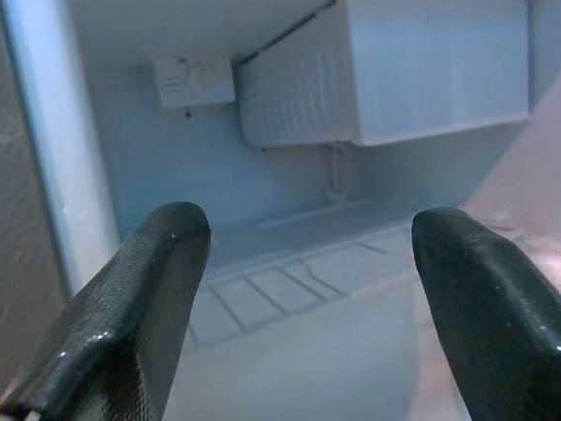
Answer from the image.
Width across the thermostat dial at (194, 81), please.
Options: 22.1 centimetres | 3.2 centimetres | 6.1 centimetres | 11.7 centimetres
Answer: 3.2 centimetres
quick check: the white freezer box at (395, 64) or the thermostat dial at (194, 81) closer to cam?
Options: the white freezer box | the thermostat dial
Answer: the white freezer box
